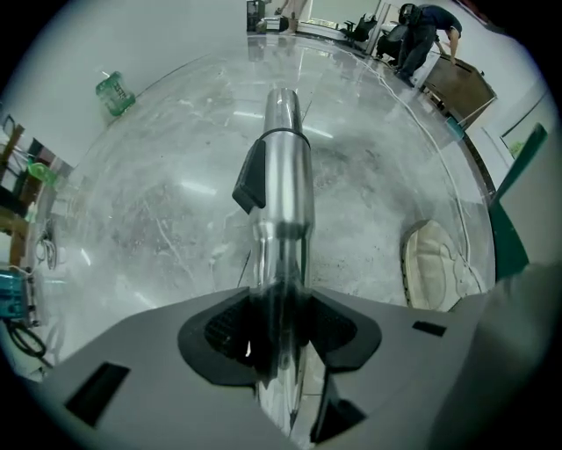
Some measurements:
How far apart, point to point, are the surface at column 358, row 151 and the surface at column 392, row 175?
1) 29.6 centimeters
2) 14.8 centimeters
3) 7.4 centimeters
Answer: 3)
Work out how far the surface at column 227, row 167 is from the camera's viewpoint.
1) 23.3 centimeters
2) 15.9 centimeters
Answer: 2)
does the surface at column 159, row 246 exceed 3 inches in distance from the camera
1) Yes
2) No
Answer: 1)
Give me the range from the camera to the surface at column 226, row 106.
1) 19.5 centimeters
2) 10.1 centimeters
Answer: 1)
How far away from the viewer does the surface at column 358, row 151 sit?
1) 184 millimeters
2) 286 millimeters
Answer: 1)
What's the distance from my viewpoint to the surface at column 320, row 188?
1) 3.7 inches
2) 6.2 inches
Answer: 2)
